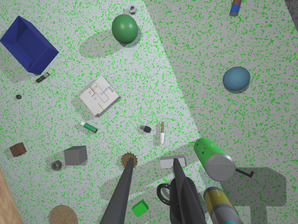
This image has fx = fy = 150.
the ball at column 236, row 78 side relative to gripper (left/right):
Right.
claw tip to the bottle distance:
272 millimeters.
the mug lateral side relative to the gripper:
Right.
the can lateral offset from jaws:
Right 111 millimeters.
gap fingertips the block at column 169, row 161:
246 millimeters.
